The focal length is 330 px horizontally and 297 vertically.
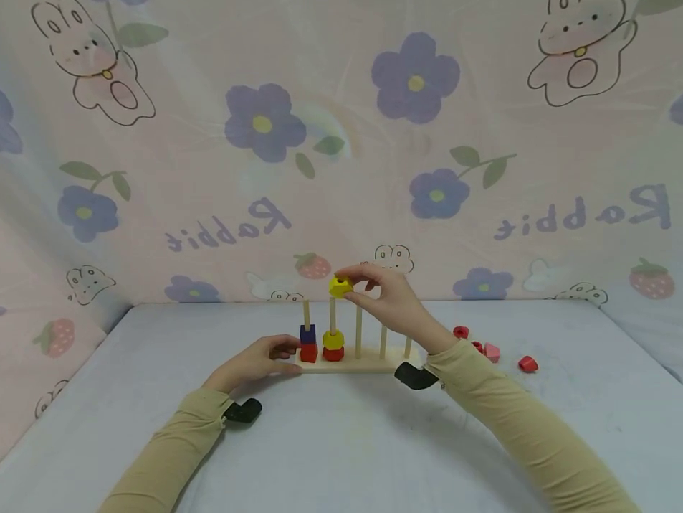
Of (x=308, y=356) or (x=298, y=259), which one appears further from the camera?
(x=298, y=259)

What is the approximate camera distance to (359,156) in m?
0.53

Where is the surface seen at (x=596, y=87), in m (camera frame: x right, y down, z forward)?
(0.340, -0.250, 0.464)

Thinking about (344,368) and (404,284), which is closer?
(404,284)

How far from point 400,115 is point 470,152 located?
133 mm

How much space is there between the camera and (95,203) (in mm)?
561

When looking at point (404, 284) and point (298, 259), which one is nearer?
point (404, 284)

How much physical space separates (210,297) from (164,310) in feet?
0.34

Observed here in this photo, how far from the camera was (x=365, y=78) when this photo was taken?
455mm

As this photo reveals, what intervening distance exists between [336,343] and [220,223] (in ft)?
1.00

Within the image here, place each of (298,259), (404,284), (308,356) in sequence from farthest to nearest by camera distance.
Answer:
(298,259) > (308,356) > (404,284)

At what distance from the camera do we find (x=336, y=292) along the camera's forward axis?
18.53 inches

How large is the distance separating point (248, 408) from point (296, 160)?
1.362 feet

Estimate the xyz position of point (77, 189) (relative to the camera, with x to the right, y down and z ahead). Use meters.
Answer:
(-0.435, -0.122, 0.531)

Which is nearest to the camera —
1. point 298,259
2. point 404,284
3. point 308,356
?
point 404,284

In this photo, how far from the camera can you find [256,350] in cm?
52.8

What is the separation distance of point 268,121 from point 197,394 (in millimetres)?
428

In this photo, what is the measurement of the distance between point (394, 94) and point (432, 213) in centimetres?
23.4

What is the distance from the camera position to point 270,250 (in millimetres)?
627

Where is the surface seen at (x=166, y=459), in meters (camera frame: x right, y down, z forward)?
(-0.203, 0.261, 0.379)

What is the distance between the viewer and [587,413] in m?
0.50

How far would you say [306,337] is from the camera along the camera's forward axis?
0.55 m

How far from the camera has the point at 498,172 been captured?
22.03 inches
